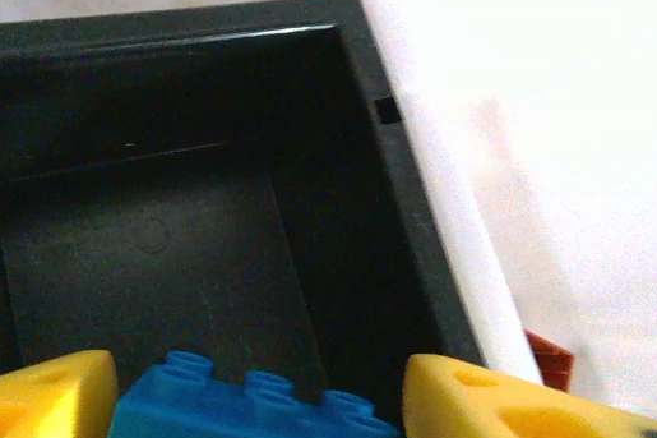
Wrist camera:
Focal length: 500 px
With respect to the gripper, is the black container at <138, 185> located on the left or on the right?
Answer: The answer is left.
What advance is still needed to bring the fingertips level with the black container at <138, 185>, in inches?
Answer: About 3.8 inches.
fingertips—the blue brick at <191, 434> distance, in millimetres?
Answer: The fingertips are 25 millimetres from the blue brick at <191, 434>.
